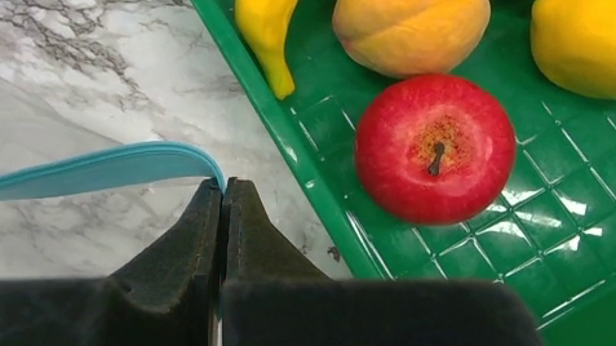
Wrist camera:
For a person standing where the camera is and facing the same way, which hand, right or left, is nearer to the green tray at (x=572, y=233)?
right

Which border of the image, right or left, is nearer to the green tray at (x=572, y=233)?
right

